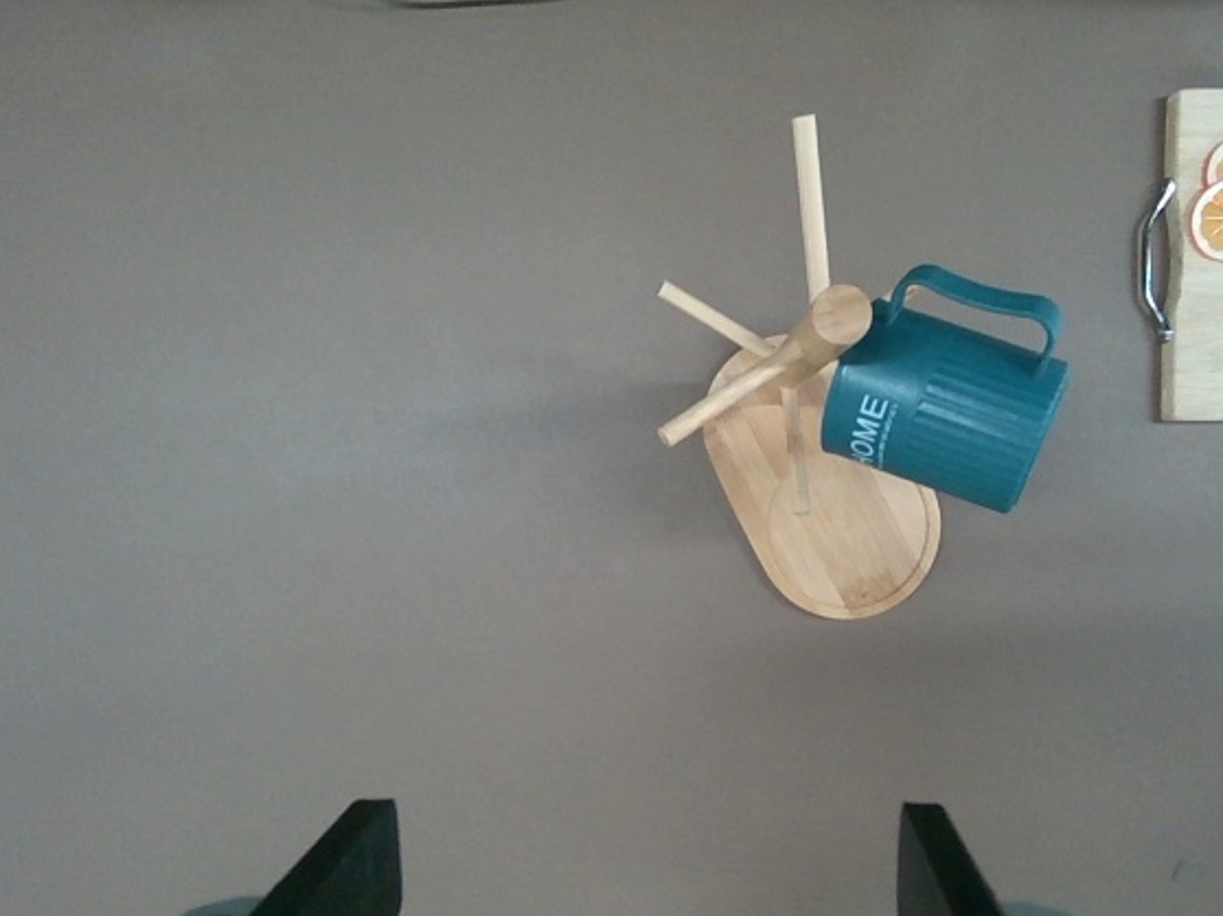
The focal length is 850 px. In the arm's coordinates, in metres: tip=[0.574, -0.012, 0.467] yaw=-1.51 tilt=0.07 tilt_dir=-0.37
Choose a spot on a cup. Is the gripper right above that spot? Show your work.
Cup: pixel (947, 417)
Spot straight below the gripper: (672, 600)
Error right in the picture ≈ 0.125 m
Error up in the picture ≈ 0.104 m
Picture right, in the arm's axes = (cos(yaw), sin(yaw)) = (cos(-1.51), sin(-1.51)) = (0.061, -0.998)
Picture up, in the arm's axes = (-sin(yaw), cos(yaw)) = (0.998, 0.061)
Move = error right × picture right + error up × picture up = 0.125 × (0.061, -0.998) + 0.104 × (0.998, 0.061) = (0.111, -0.118) m
Goal = tip + move = (0.574, -0.012) + (0.111, -0.118) = (0.685, -0.130) m
Distance to move = √(0.111² + (-0.118)²) = 0.162 m
Lined up (within 0.02 m)? 0.162 ≥ 0.02, so no
